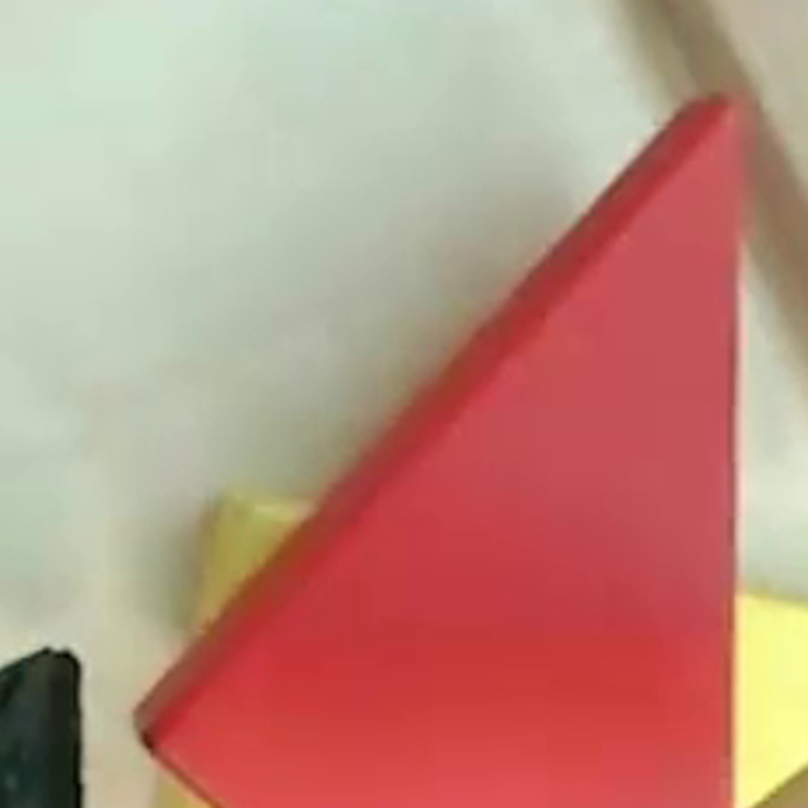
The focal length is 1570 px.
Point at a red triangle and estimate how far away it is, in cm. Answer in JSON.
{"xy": [459, 704], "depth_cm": 12.1}
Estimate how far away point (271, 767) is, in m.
0.12
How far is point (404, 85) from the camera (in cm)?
13.6
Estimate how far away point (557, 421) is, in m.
0.12
